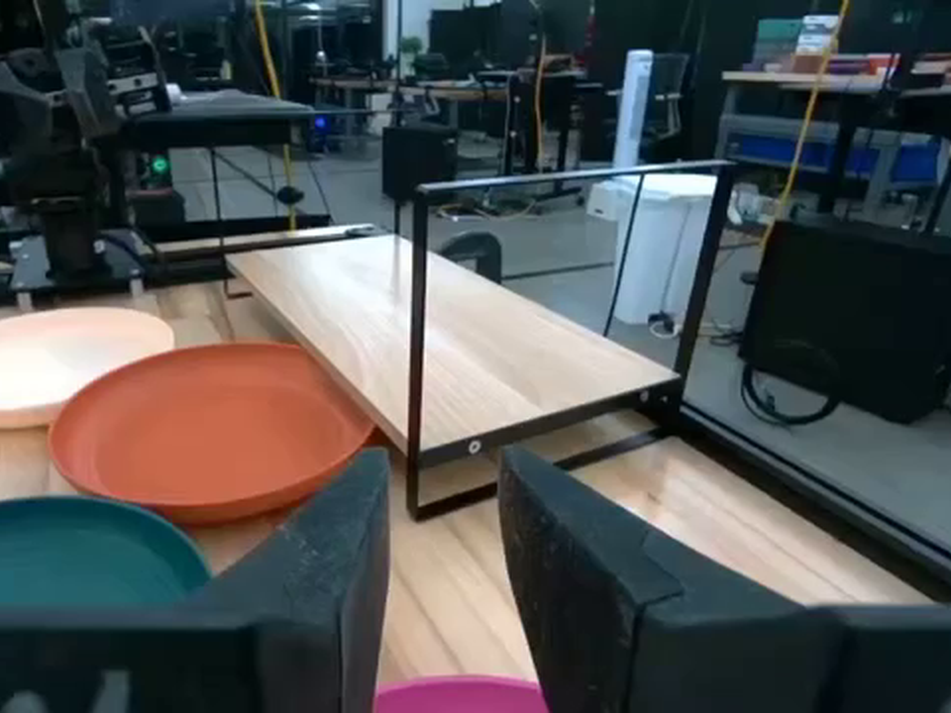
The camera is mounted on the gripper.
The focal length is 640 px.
Q1. Let me know if the dark teal plate at (52, 553) or the orange plate at (216, 428) is nearer to the fingertips.
A1. Should be the dark teal plate.

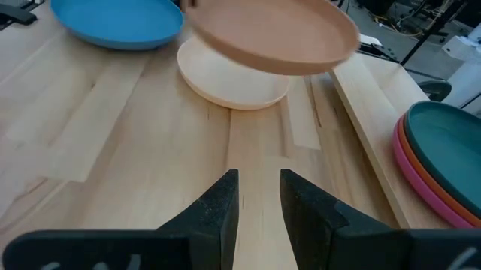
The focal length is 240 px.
Q2. Let me know if the orange plate at (452, 202) or the dark teal plate at (443, 130) is nearer to the fingertips.
A2. Should be the orange plate.

